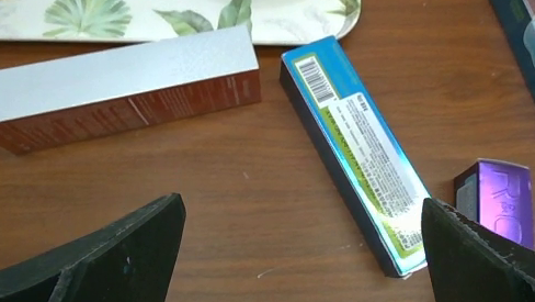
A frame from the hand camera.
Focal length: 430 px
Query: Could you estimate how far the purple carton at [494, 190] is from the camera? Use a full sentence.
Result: Seen from the camera, the purple carton at [494, 190] lies at a depth of 30.5 cm.
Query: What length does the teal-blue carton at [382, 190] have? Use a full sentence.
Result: The longest side of the teal-blue carton at [382, 190] is approximately 18.6 cm.
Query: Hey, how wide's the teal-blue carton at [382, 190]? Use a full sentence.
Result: The teal-blue carton at [382, 190] has a width of 5.7 cm.
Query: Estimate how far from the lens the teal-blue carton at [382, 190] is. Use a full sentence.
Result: The camera is separated from the teal-blue carton at [382, 190] by 30.4 cm.
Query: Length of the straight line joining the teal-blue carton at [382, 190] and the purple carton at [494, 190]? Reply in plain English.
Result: Straight-line distance, the teal-blue carton at [382, 190] to the purple carton at [494, 190]: 8.1 cm.
